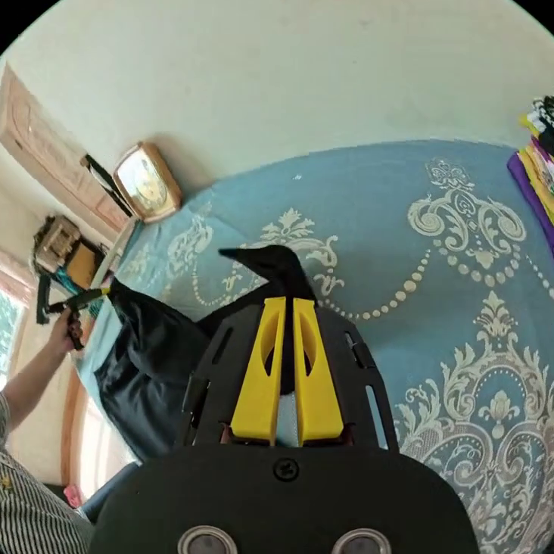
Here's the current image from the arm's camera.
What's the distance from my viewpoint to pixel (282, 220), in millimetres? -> 380 millimetres.
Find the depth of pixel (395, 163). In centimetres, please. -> 33.4 centimetres.
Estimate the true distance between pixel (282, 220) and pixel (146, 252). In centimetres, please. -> 52.4 centimetres.
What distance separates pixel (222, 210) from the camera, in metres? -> 0.509 metres.
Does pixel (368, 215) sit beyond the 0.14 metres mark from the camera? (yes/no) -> Yes.
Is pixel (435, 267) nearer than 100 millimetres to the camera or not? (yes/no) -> No.
